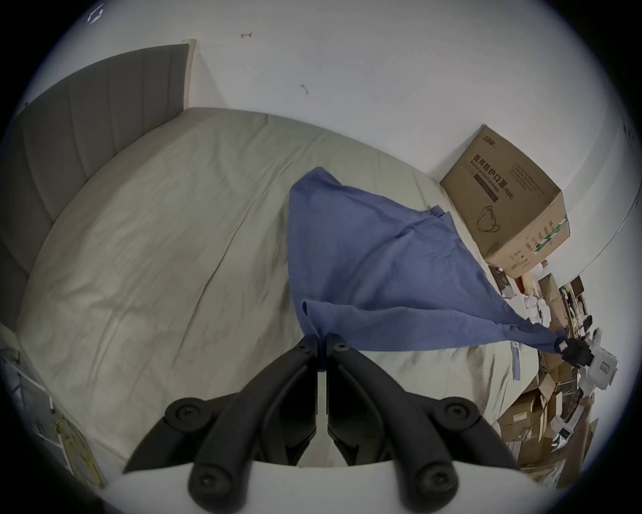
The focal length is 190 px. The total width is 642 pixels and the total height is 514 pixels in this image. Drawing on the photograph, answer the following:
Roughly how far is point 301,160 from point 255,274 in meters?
0.393

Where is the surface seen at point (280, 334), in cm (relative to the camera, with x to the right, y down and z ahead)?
(-5.5, 10.3, 24.2)

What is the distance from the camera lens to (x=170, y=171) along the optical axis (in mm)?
331

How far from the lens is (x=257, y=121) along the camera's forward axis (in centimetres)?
62.4

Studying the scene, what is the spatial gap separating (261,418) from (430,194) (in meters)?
0.946

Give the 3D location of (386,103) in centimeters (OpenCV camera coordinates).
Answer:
(30.4, -72.6, 67.1)

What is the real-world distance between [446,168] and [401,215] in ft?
2.713

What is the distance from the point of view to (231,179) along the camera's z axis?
377 millimetres

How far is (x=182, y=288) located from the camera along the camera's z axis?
223mm

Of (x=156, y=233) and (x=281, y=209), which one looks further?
(x=281, y=209)

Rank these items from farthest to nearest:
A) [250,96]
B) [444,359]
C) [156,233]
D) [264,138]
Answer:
[250,96] → [264,138] → [444,359] → [156,233]

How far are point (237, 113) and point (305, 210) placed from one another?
724 millimetres

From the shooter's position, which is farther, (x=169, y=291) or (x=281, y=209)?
(x=281, y=209)

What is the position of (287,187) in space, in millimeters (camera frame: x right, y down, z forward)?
(-78, -163, 418)

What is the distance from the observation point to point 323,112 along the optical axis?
73.2 cm

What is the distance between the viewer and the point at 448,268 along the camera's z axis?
44.0 centimetres

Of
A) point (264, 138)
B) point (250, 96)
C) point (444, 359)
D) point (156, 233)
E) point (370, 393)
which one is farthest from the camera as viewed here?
point (250, 96)

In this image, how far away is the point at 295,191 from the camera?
1.273 ft

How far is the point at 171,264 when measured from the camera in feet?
0.764

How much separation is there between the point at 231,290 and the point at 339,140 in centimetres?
77.3

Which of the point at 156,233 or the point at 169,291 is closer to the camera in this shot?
the point at 169,291

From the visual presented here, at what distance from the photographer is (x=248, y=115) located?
649 mm

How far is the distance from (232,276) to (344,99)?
35.16 inches
